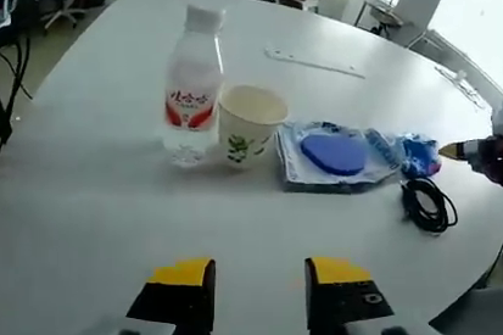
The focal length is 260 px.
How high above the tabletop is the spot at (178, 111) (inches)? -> About 3.2 in
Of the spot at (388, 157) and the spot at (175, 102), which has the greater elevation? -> The spot at (175, 102)
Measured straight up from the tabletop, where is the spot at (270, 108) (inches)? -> About 2.6 in
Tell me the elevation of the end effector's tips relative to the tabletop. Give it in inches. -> About 4.3 in
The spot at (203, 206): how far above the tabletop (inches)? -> About 0.0 in
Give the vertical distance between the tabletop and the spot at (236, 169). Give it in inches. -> About 0.0 in
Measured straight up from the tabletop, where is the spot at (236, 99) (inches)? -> About 2.7 in
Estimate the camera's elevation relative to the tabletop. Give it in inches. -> About 9.0 in
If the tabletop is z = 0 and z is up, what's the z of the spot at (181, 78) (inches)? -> About 4.5 in
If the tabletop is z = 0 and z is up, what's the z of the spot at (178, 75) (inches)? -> About 4.5 in
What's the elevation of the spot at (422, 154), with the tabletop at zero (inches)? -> About 0.7 in
